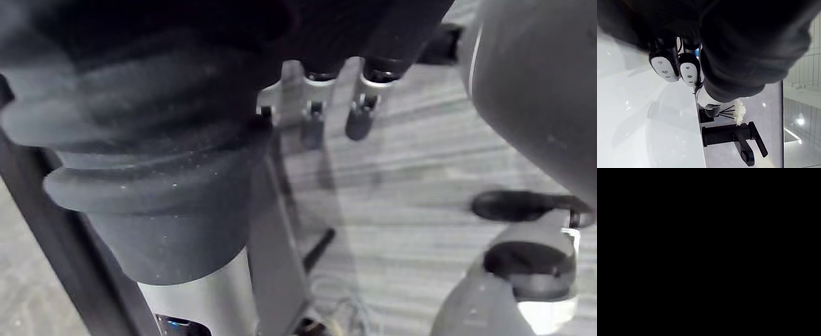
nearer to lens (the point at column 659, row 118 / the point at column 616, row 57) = point at column 616, row 57
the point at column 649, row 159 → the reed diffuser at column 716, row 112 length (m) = 0.201
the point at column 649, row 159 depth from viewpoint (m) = 0.225
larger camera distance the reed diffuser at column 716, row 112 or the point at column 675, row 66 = reed diffuser at column 716, row 112
